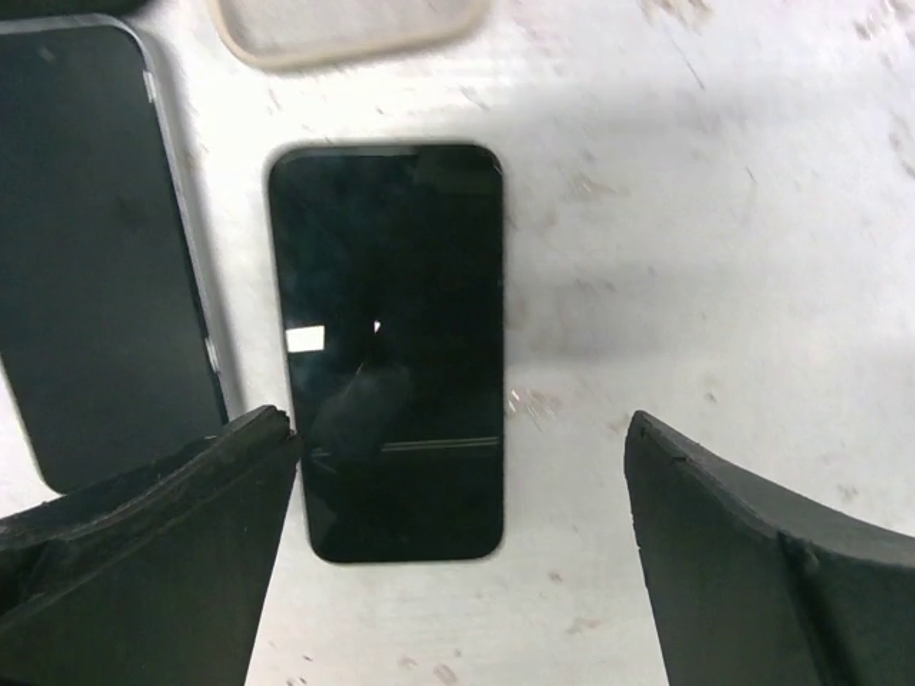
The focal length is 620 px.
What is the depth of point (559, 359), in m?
0.21
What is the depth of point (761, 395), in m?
0.22
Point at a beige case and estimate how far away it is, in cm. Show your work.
Position in the image: (283, 35)
Edge pixels: (219, 35), (461, 35)
Span in the image = 461 − 219 = 242 px
Actual span ≈ 7.0 cm
Depth = focal length × actual span / span in the image = 620 × 7.0 / 242 = 17.9 cm
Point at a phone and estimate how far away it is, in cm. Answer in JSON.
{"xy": [388, 213], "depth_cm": 19.0}
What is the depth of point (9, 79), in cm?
17.1
